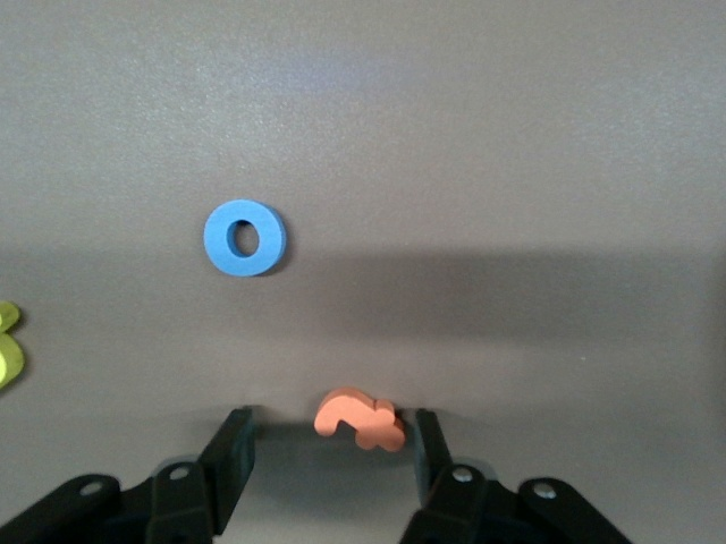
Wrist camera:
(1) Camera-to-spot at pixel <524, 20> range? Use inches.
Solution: 5.3 inches
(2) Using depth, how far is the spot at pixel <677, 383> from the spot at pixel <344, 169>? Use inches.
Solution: 5.4 inches
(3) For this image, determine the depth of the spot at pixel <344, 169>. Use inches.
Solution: 5.6 inches
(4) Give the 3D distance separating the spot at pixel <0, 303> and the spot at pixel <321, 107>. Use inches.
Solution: 5.1 inches
